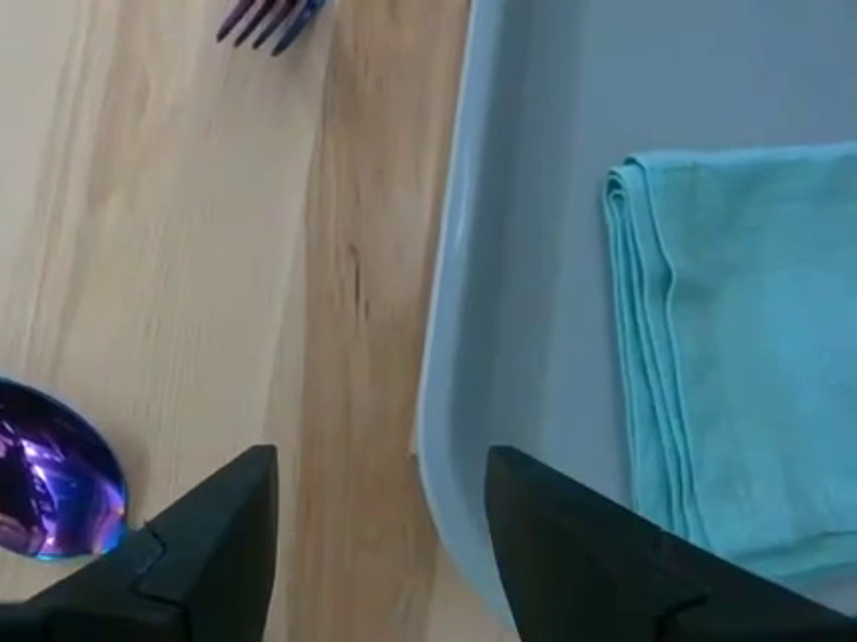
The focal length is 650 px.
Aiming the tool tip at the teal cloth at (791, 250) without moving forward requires 125 millimetres to the right and 23 millimetres up.
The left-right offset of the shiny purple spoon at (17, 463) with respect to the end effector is 94 millimetres to the left.
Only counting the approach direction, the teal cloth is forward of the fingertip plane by 95 millimetres.
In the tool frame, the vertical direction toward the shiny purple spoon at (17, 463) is down.
